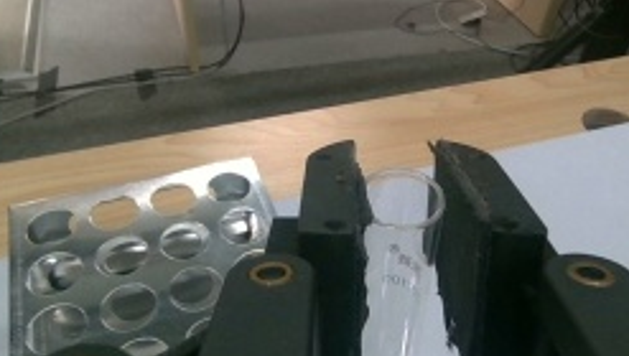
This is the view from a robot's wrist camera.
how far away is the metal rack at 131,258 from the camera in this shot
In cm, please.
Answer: 21.1 centimeters, roughly.
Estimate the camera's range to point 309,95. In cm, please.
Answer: Estimated at 155.6 centimeters.
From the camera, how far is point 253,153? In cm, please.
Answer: That's 39.3 centimeters.
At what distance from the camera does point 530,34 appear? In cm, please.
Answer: Its depth is about 186.8 centimeters.
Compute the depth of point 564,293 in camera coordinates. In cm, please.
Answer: It's about 6.8 centimeters away.
